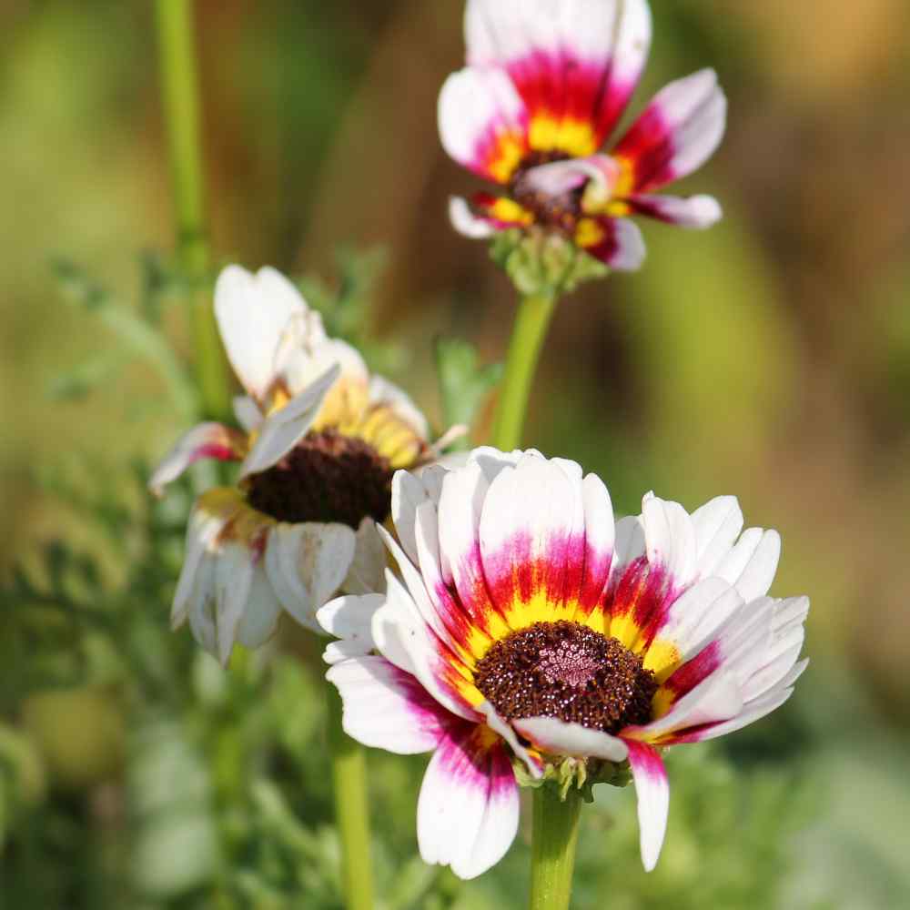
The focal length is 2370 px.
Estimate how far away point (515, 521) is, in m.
0.270
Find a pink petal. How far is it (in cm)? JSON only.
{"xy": [530, 539], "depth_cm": 27.3}
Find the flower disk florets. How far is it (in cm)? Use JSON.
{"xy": [567, 677], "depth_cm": 26.2}
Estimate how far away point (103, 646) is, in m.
0.415
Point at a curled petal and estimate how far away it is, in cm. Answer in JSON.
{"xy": [468, 802], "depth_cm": 25.0}
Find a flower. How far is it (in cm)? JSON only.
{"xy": [554, 642], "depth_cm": 26.9}
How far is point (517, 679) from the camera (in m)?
0.265
